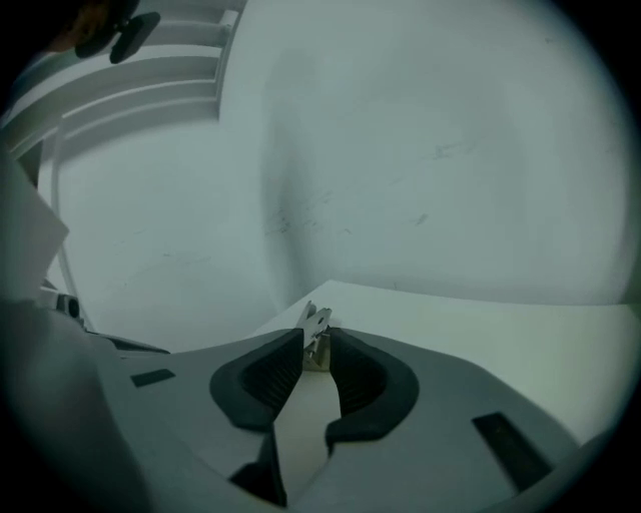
Of point (451,231) and point (214,308), which has the smaller depth? point (451,231)
Check whether the distance from the camera to point (220,323) exceeds 0.3 m. Yes or no? yes
Estimate how far point (214,308) lies from point (451,231) in the physical scene. Measure in meters. Roughly is fine. Just the number. 0.87
Is point (330,158) more in the foreground than point (386,203)? Yes or no? no
